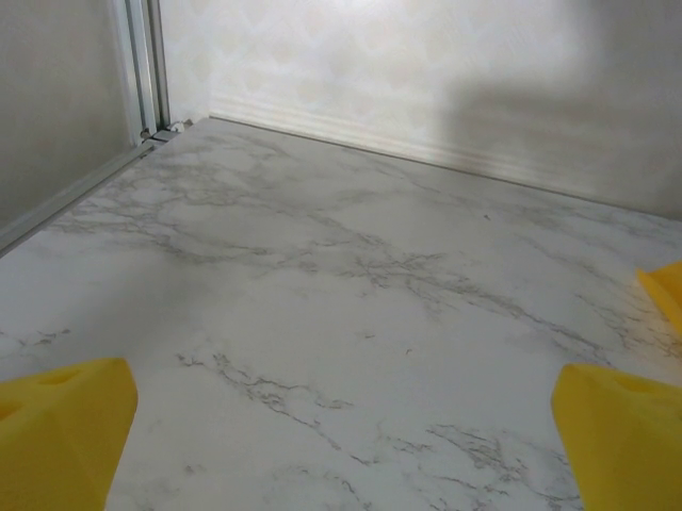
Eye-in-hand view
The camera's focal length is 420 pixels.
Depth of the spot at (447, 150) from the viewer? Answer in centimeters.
47 centimeters
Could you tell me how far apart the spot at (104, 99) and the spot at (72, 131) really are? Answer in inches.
2 inches
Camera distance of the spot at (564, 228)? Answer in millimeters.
406 millimeters
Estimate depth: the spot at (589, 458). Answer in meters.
0.08 meters
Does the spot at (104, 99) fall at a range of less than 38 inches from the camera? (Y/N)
Y
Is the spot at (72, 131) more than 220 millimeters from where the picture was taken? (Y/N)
Y
